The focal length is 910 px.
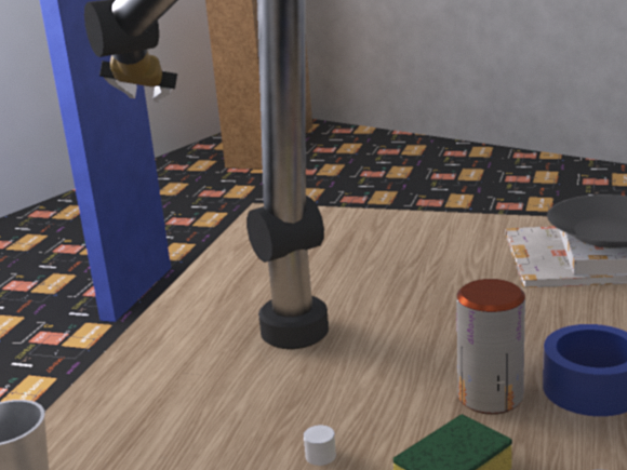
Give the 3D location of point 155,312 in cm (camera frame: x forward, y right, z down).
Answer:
(116.1, -20.0, 9.9)

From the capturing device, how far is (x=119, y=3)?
3.327ft

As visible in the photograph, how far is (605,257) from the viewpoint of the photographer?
1131 millimetres

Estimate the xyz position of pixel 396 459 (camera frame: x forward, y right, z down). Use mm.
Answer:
(792, 72, 196)

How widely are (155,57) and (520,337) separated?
61.5cm

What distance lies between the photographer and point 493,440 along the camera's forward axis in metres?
0.806

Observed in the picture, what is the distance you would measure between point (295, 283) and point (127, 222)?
1802mm

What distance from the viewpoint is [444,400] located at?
3.047 ft

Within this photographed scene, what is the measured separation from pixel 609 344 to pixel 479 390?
159 mm

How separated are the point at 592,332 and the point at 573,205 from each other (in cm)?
34.6

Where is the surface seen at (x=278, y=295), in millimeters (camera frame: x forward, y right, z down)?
(1041, -40, 69)

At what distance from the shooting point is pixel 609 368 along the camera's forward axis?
871mm

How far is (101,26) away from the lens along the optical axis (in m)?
1.018

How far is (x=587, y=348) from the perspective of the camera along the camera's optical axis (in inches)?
37.47

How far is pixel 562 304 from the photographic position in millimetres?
1099

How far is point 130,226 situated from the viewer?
2769 mm

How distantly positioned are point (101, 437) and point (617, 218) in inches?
29.01
